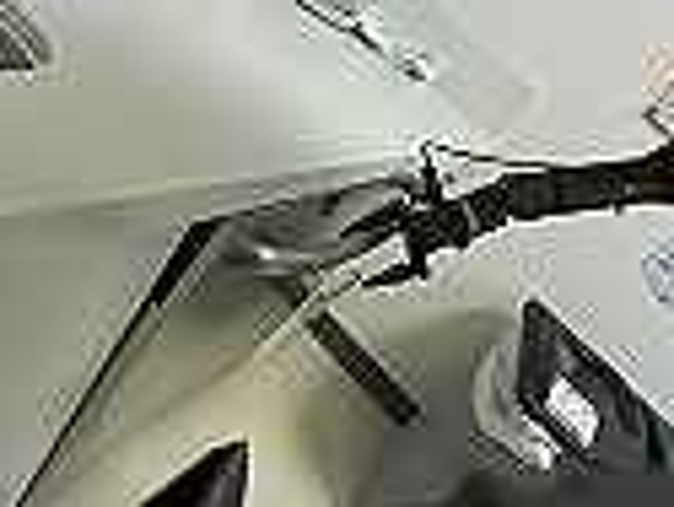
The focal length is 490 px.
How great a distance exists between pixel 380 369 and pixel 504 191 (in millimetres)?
1056

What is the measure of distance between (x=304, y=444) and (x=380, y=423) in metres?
0.339

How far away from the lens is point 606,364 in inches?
50.06

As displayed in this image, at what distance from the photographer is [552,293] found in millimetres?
1369

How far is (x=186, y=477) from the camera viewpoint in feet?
0.361

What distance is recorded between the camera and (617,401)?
109.8 cm

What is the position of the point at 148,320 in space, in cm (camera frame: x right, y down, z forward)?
(-19.2, 6.9, 49.1)

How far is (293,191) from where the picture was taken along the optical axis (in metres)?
0.435

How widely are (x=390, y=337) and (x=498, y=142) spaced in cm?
67.9

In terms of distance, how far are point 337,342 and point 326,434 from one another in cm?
32.5

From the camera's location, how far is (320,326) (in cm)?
168.4

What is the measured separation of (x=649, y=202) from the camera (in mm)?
645

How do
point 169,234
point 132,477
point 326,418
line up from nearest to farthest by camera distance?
point 169,234, point 132,477, point 326,418

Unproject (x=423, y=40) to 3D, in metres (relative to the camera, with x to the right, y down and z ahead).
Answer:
(0.233, -0.580, 1.339)

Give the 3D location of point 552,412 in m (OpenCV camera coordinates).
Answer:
(0.375, 0.277, 0.867)

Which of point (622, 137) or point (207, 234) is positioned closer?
point (207, 234)

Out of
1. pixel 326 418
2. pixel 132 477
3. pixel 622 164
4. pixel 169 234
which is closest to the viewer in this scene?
pixel 169 234

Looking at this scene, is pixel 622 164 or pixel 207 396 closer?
pixel 622 164

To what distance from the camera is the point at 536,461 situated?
85.7 cm

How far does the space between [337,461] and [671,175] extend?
112.1 cm

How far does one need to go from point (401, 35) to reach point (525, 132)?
41.4cm

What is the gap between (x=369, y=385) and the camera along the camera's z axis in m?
1.661

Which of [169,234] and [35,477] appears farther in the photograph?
[35,477]
